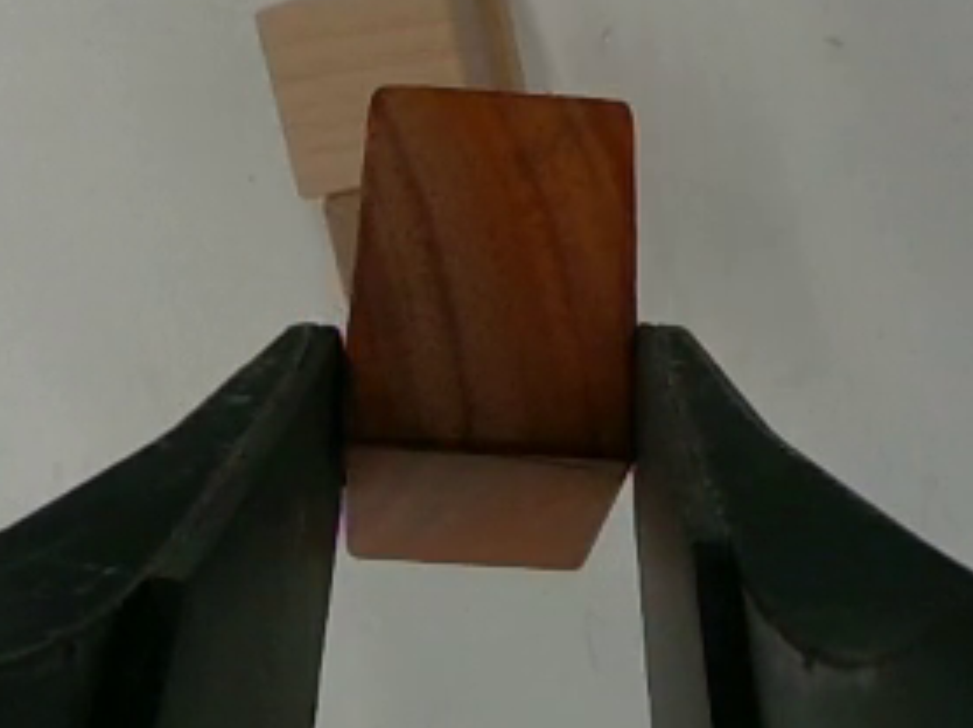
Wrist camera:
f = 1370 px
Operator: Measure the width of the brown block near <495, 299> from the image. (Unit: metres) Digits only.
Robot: 0.031
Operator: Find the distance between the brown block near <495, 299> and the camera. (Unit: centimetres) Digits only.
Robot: 15.3
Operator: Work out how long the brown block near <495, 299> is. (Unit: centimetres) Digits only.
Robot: 5.8
